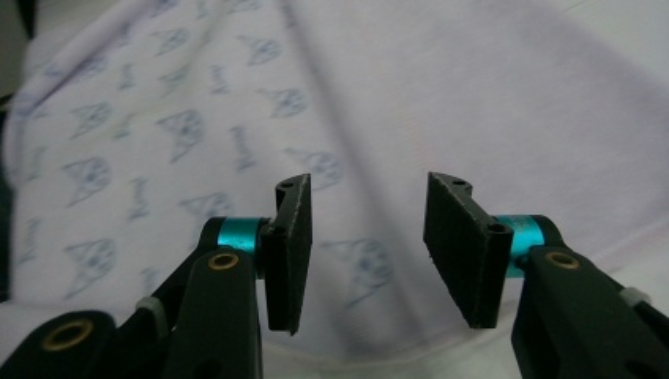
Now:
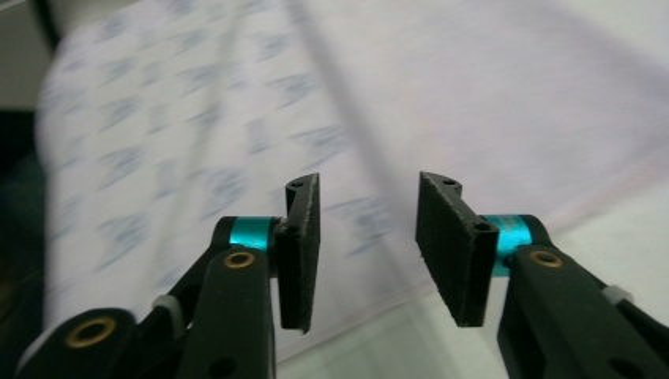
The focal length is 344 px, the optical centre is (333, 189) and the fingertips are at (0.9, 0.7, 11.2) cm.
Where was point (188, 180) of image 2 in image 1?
[166, 200]
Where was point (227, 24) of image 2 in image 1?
[214, 21]
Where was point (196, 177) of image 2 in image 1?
[175, 196]
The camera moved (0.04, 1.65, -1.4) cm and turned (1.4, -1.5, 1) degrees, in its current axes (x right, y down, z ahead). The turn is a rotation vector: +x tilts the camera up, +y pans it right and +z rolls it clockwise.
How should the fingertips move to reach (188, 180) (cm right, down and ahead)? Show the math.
In image 1: (166, 200)
Lens distortion: small
With the camera's turn undone = (166, 200) rotated by (-1.4, 1.5, -1) degrees = (177, 211)
Disparity in y = 211 - 180 = 31 px
Pixels from centre = 211 - 189 = 22 px
Depth = (focal length * move down - pixels from centre * move ahead) / disparity = (344 * 1.65 - 22 * (-1.4)) / 31 = (567.6 - (-30.8)) / 31 = 598.4 / 31 = 19.3 cm
Right of the camera = (x - centre x) * depth / focal length = (188 - 333) * 19.3 / 344 = -8.1 cm
Down from the camera = (y - centre y) * depth / focal length = (180 - 189) * 19.3 / 344 = -0.5 cm
Offset = (right, down, depth) - fingertips = (-8.1, -0.5, 19.3) - (0.9, 0.7, 11.2) = (-9.0, -1.2, 8.1) cm
If I closed now, would that point be between the fingertips? no
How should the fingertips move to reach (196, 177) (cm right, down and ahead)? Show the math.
In image 1: (175, 196)
Lens distortion: small
With the camera's turn undone = (175, 196) rotated by (-1.4, 1.5, -1) degrees = (186, 207)
Disparity in y = 207 - 177 = 30 px
Pixels from centre = 207 - 189 = 18 px
Depth = (focal length * move down - pixels from centre * move ahead) / disparity = (344 * 1.65 - 18 * (-1.4)) / 30 = (567.6 - (-25.2)) / 30 = 592.8 / 30 = 19.8 cm
Right of the camera = (x - centre x) * depth / focal length = (196 - 333) * 19.8 / 344 = -7.9 cm
Down from the camera = (y - centre y) * depth / focal length = (177 - 189) * 19.8 / 344 = -0.7 cm
Offset = (right, down, depth) - fingertips = (-7.9, -0.7, 19.8) - (0.9, 0.7, 11.2) = (-8.8, -1.4, 8.6) cm
If I closed now, would that point be between the fingertips? no
